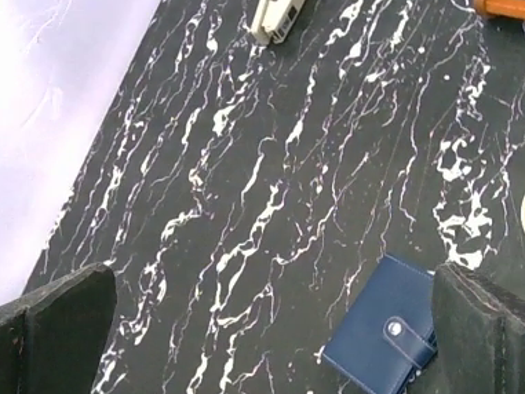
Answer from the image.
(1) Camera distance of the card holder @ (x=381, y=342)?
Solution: Roughly 42.6 cm.
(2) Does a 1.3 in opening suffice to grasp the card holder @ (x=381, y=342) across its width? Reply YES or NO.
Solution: NO
